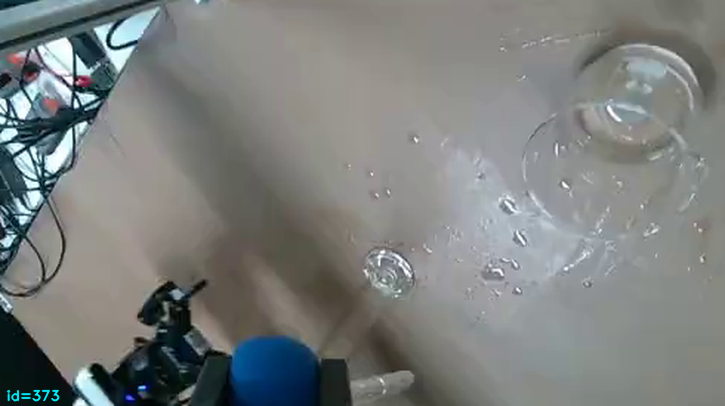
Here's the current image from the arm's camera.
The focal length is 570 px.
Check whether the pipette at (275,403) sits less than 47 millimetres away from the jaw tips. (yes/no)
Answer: yes
